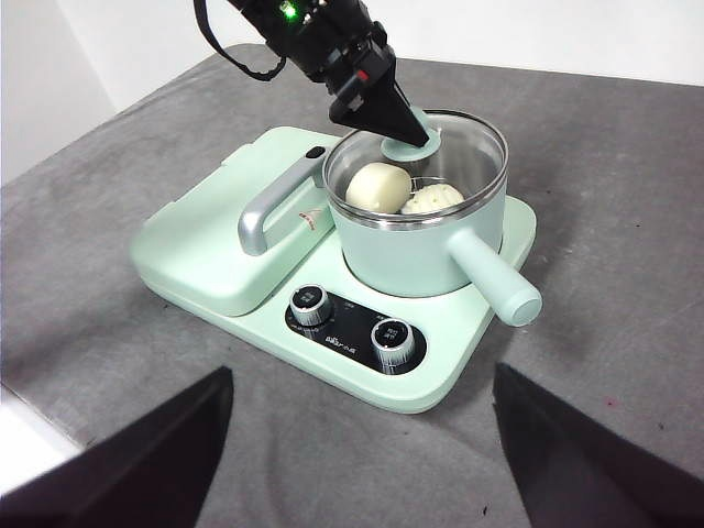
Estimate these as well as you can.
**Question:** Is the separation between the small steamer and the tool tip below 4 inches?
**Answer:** no

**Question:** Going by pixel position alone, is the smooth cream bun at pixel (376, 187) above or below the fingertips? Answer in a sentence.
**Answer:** The smooth cream bun at pixel (376, 187) appears above the fingertips in the picture.

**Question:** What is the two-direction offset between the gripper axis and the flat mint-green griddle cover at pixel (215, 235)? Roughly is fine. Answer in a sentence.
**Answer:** It's 6 inches to the left and 3 inches down.

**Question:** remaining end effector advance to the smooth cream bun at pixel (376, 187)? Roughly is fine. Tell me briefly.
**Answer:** 13 inches ahead.

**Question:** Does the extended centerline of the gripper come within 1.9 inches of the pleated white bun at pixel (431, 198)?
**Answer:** no

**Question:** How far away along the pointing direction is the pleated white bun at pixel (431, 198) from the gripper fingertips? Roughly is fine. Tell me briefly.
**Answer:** Approx. 12 inches.

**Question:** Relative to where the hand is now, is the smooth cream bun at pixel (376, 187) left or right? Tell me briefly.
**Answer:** Should be right.

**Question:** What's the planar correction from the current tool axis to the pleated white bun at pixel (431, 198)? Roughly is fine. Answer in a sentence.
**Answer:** To line the gripper up with the pleated white bun at pixel (431, 198) in its own frame, it should move 2 inches to the right and 1 inch down.

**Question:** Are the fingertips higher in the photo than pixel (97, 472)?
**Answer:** Yes.

